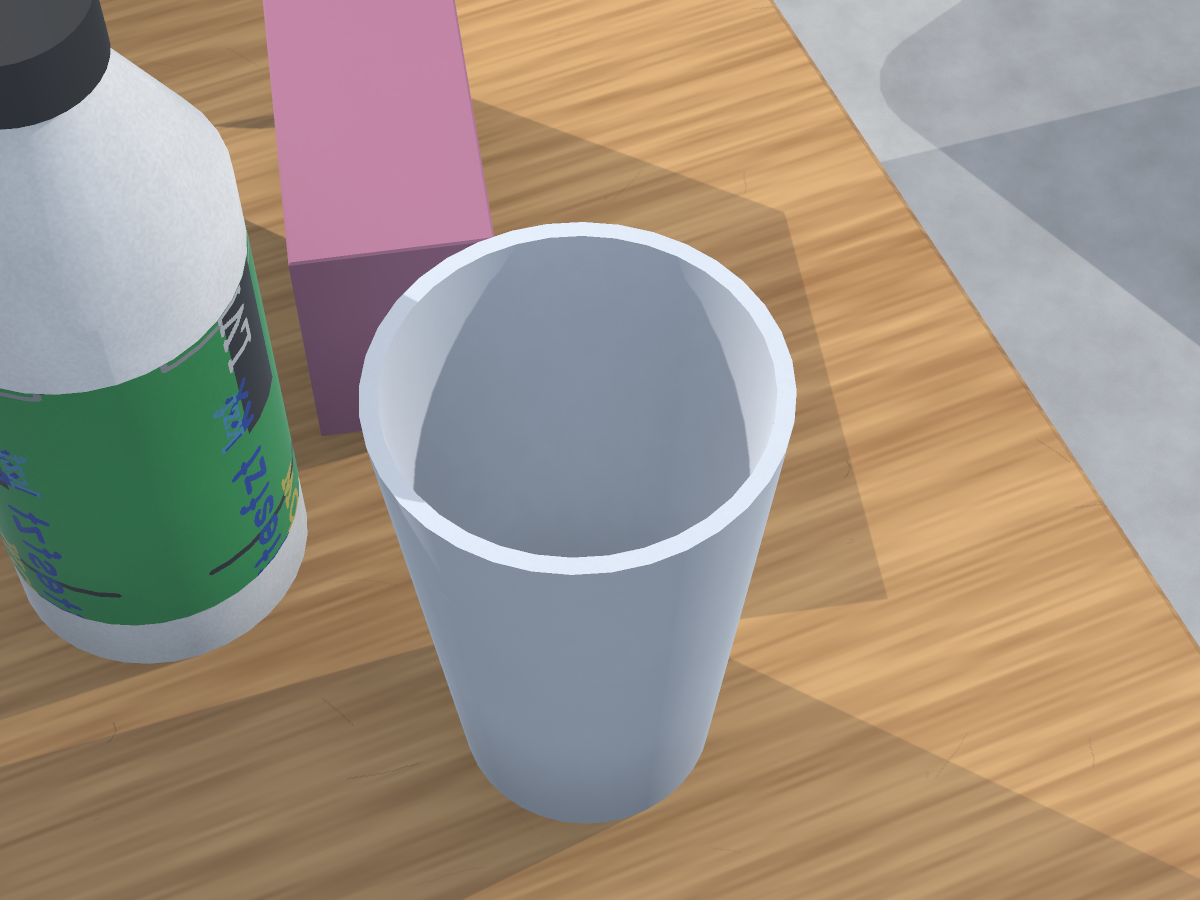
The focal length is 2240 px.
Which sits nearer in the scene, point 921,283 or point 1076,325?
point 921,283

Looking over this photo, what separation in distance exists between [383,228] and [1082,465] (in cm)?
115.0

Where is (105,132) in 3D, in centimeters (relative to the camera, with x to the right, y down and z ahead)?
(-7.7, -4.9, 34.9)

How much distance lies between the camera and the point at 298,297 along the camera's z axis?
17.12 inches

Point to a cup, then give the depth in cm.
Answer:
[573,456], 40.9 cm

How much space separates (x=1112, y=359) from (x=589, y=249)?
4.119 ft

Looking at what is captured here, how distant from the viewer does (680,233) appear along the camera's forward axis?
505 millimetres

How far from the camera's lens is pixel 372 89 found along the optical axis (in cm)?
45.3

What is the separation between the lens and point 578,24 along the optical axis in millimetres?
543

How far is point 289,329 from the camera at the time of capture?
1.608 ft

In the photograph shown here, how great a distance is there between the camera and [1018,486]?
46.4 centimetres

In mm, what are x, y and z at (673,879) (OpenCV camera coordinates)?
(14, 80, 415)

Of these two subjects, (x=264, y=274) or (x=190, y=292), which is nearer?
(x=190, y=292)

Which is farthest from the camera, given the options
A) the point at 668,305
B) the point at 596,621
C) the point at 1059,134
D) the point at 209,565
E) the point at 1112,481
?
the point at 1059,134

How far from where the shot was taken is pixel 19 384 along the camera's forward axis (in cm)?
36.7

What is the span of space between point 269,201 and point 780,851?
0.195 m

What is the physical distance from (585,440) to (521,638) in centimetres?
6.3

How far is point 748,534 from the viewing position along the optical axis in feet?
1.139
